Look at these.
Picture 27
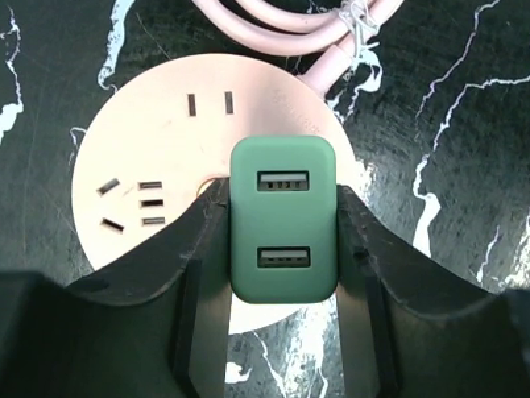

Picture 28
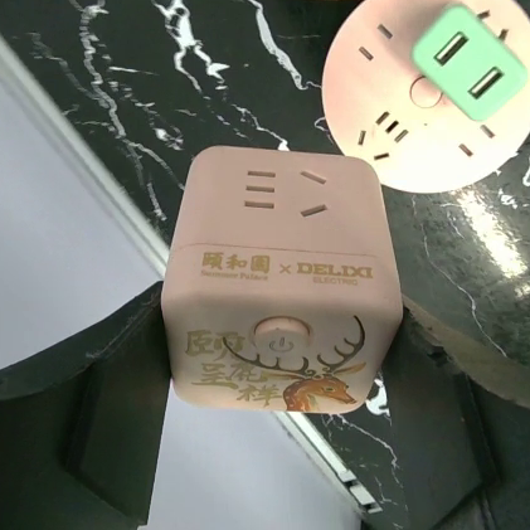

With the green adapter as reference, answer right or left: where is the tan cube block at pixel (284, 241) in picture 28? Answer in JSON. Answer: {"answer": "left"}
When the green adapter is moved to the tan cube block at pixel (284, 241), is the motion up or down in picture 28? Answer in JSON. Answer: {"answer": "down"}
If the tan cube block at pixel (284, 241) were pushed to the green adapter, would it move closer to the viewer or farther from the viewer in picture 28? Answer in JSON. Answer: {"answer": "farther"}
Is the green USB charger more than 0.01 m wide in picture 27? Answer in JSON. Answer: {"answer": true}
